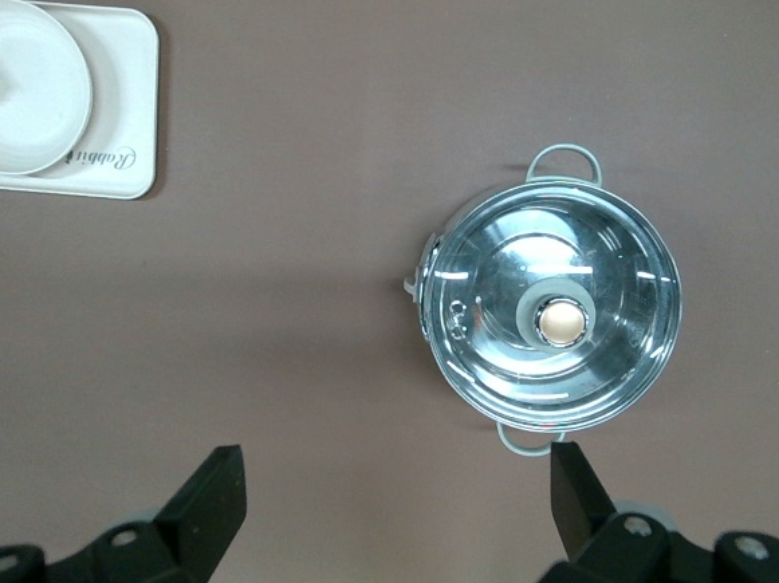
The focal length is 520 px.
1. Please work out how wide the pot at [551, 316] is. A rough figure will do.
24 centimeters
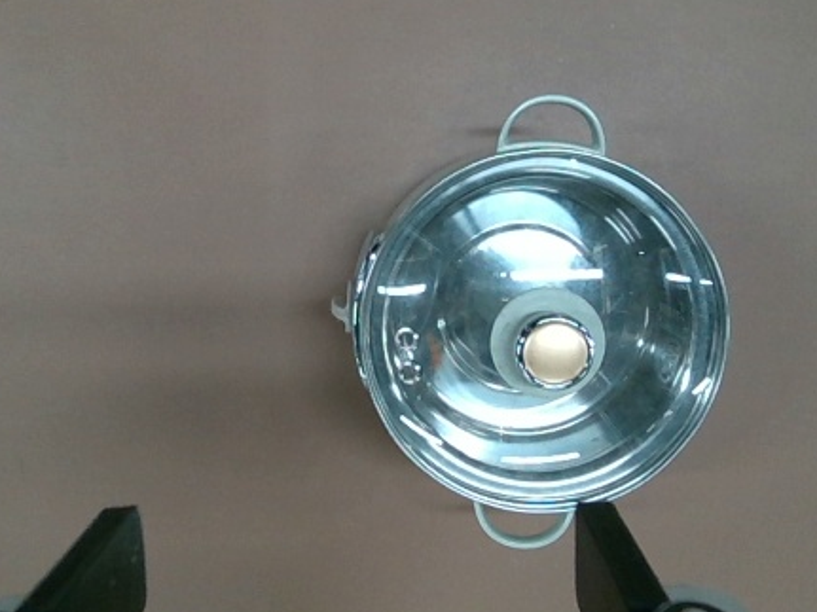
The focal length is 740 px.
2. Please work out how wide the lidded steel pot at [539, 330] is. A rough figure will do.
24 centimeters
